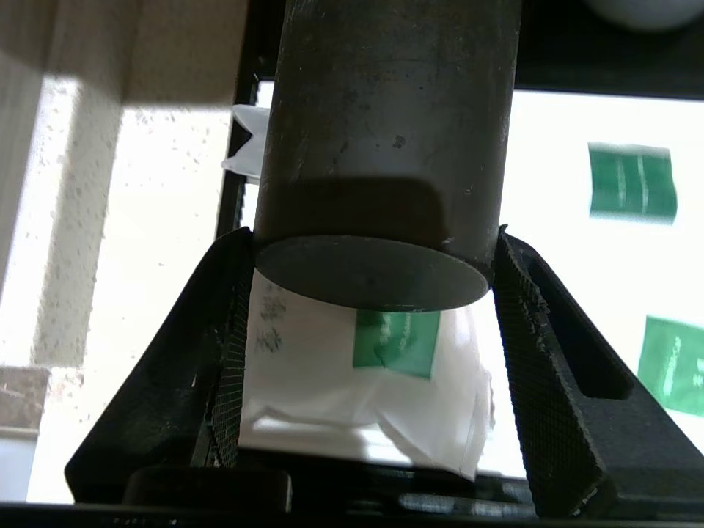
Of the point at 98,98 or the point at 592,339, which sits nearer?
the point at 592,339

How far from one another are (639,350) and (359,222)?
12.6cm

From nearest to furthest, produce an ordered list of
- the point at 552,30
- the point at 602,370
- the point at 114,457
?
the point at 114,457 → the point at 602,370 → the point at 552,30

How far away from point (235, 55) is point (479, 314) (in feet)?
0.673

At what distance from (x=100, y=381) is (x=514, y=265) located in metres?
0.216

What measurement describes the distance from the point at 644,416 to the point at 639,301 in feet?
0.343

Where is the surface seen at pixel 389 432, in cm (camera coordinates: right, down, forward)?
(1.2, 5.8, 16.1)

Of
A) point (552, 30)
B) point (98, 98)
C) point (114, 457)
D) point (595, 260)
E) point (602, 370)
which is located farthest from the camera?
point (98, 98)

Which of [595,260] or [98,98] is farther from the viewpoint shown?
[98,98]

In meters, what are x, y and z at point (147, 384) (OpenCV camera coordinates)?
(-0.036, 0.021, 0.081)

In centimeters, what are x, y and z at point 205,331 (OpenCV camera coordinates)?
(-2.9, 1.3, 9.2)

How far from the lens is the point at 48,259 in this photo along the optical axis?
21.0 cm

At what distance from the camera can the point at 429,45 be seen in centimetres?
9.6

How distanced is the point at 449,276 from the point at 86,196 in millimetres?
204

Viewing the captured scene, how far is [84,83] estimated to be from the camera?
23.1 cm

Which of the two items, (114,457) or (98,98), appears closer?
(114,457)

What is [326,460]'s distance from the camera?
16.3cm

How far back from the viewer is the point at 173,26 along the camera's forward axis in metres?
0.276

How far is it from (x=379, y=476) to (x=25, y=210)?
0.631 ft

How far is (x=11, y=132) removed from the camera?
0.663 feet

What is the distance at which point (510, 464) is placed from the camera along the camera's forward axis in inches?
6.45

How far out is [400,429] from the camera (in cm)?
16.1

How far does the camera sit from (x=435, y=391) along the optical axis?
16.4 cm
